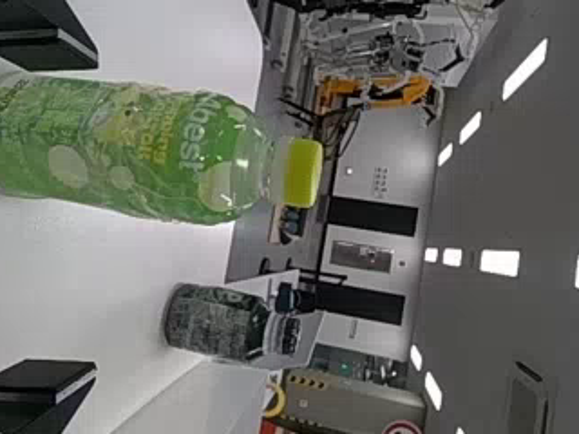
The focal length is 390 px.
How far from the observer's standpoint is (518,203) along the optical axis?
444.3 cm

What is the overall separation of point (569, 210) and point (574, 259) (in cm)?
46.4

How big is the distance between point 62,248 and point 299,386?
7.695 m

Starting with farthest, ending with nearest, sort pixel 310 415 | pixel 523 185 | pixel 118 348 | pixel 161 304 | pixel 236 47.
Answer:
pixel 310 415
pixel 523 185
pixel 236 47
pixel 161 304
pixel 118 348

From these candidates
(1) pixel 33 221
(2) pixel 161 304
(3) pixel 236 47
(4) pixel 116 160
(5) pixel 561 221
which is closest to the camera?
(4) pixel 116 160

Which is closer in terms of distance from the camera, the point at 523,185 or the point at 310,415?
the point at 523,185

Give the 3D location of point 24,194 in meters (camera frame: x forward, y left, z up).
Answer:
(0.187, 0.128, 0.011)

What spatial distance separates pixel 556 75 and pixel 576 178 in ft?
4.455

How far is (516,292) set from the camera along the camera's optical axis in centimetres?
410.2

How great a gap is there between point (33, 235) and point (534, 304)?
432.9 cm

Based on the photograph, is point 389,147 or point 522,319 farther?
point 389,147

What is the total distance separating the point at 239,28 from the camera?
466mm

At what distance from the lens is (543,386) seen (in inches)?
129.60

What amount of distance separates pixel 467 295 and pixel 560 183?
237.7cm

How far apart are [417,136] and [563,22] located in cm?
424.0

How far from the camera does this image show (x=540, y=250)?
376.0cm

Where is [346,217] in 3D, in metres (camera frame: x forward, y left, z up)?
(8.608, -1.248, -0.019)

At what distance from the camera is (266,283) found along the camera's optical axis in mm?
1356

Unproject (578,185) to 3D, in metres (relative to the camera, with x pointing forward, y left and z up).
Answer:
(3.325, -2.468, 0.272)

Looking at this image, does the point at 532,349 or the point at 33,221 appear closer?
the point at 33,221

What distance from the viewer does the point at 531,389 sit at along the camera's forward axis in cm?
345.4

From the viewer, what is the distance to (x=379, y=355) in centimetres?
840.8

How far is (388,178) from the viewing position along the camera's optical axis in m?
8.414
